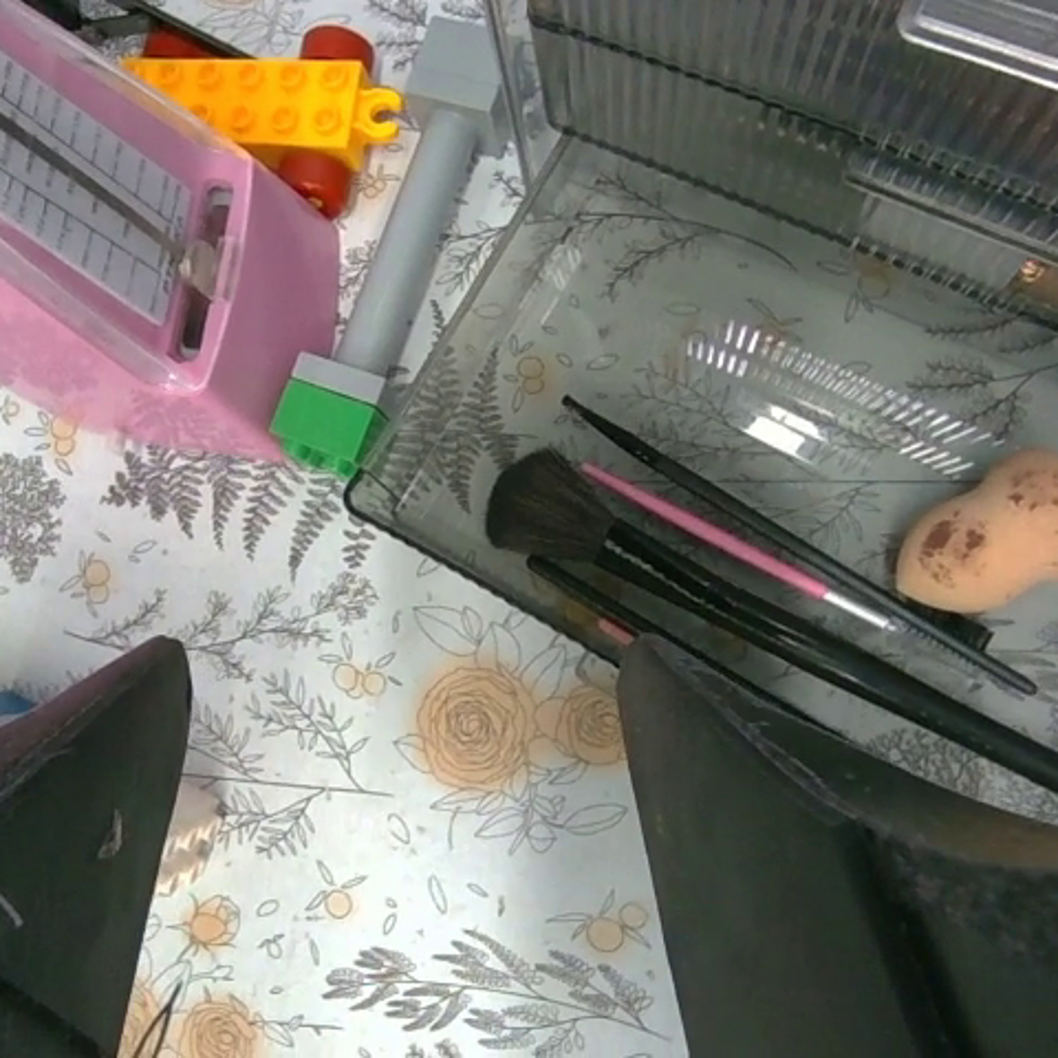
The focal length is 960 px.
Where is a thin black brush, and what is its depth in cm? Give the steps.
Location: (629, 441)
Opposite edges: (565, 402), (1035, 681)
Apparent size = √((1035 - 565)² + (681 - 402)²) = 547 px
Physical size ≈ 16.8 cm
Distance from the camera = focal length × physical size / apparent size = 960 × 16.8 / 547 = 29.5 cm
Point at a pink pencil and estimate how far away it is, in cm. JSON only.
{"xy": [739, 549], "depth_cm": 30.0}
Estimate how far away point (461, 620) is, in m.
0.327
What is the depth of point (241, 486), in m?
0.351
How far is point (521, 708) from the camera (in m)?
0.319
